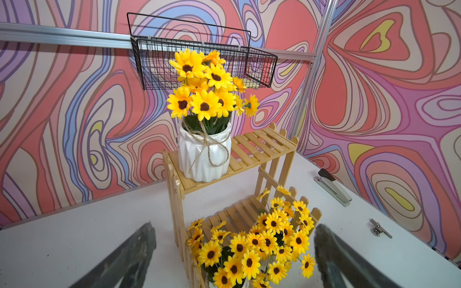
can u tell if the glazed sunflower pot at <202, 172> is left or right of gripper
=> Pretty sure it's left.
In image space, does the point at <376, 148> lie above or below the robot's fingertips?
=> The point at <376, 148> appears above the robot's fingertips in the photo.
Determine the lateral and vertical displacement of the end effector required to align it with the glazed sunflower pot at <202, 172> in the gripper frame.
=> Go 45 millimeters to the left and 66 millimeters down.
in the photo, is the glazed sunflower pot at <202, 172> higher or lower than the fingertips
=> The glazed sunflower pot at <202, 172> is higher in the photo.
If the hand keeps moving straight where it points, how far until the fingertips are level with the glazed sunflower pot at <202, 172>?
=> 143 millimeters in the pointing direction.
